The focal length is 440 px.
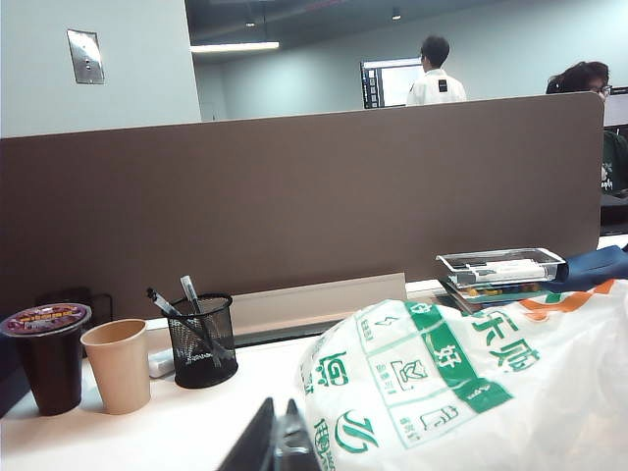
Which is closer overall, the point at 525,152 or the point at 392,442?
the point at 392,442

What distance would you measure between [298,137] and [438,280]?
375mm

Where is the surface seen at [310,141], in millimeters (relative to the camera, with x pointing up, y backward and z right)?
(160, -750, -20)

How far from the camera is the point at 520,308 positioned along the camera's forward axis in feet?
1.07

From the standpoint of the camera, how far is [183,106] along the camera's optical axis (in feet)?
7.40

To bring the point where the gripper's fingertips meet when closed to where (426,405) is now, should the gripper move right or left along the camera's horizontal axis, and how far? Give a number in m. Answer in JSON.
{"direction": "right", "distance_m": 0.073}

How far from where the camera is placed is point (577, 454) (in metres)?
0.24

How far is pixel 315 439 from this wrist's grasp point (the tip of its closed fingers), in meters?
0.20

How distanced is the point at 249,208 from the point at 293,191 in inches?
3.17

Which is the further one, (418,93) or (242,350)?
(418,93)

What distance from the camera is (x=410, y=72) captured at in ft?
12.78

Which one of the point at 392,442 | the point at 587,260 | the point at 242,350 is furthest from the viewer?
the point at 587,260

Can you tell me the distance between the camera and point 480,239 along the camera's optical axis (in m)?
0.85

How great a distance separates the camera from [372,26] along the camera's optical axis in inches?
190.08

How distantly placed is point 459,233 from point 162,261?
53.5 centimetres

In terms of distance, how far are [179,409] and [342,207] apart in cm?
41.7

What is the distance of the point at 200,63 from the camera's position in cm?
515.1

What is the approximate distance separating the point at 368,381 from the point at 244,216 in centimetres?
50.5

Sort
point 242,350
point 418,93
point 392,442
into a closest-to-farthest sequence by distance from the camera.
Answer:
point 392,442 < point 242,350 < point 418,93

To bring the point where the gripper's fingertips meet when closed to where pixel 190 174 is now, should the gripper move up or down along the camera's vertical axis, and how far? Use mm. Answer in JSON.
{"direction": "up", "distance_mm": 140}

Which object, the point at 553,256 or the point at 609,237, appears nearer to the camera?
the point at 553,256

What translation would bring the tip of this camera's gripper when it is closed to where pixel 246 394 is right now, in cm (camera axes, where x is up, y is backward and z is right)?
(-15.5, -45.0, -8.3)

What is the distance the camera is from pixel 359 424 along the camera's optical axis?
0.26 m

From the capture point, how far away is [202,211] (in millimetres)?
743

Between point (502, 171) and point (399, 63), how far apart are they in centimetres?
338.6

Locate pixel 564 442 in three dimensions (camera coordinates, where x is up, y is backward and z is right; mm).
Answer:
(-109, -237, 129)

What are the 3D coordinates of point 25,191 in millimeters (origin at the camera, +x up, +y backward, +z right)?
(69, -690, -458)
